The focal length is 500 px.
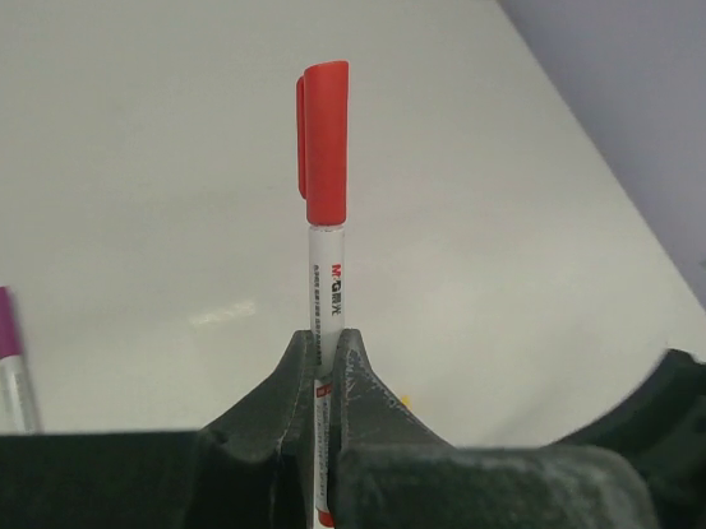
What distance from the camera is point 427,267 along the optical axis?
427 millimetres

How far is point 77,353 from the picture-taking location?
0.945 feet

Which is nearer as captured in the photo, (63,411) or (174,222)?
(63,411)

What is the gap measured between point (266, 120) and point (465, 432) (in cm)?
30.2

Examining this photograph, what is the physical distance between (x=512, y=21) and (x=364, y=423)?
2.747 feet

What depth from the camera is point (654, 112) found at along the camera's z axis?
62.6 cm

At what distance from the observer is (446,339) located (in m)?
0.401

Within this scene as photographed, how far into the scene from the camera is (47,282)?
11.76 inches

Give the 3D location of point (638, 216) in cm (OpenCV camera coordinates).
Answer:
(35.6, -6.0, 60.9)

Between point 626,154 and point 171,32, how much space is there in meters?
0.584

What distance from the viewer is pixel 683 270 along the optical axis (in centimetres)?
61.2

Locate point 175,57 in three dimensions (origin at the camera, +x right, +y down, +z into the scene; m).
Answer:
(-0.151, -0.176, 0.418)

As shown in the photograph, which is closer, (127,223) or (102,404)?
(102,404)

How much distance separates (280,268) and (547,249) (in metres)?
0.286

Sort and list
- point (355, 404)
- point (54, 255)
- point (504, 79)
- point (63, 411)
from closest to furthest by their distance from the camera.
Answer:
1. point (355, 404)
2. point (63, 411)
3. point (54, 255)
4. point (504, 79)

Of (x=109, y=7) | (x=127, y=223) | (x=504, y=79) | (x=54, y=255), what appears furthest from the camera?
(x=504, y=79)

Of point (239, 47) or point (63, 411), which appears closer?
point (63, 411)

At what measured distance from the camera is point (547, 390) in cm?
42.1

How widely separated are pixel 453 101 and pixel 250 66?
0.757 feet

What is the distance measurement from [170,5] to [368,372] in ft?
1.495

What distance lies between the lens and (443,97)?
0.547 m

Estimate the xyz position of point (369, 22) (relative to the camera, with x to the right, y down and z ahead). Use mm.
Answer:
(19, -275, 557)

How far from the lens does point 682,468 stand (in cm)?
18.5
